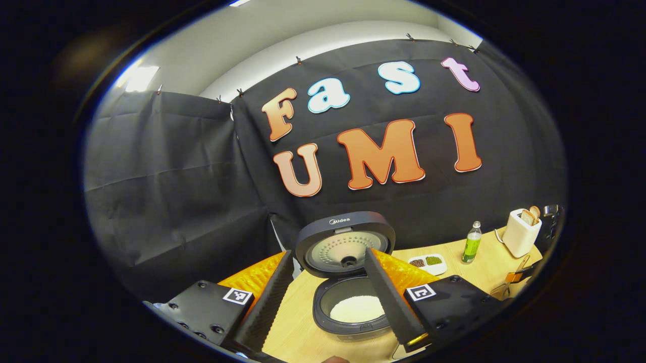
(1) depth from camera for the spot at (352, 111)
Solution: Approx. 26.7 inches
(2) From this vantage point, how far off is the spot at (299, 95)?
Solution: Approx. 30.9 inches
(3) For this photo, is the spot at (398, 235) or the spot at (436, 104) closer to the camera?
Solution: The spot at (436, 104)
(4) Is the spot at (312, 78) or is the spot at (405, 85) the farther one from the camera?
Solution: The spot at (312, 78)
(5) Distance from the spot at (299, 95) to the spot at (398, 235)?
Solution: Approx. 39.2 inches
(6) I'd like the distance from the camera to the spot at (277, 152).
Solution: Approx. 35.8 inches
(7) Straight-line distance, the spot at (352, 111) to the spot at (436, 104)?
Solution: Approx. 16.0 inches
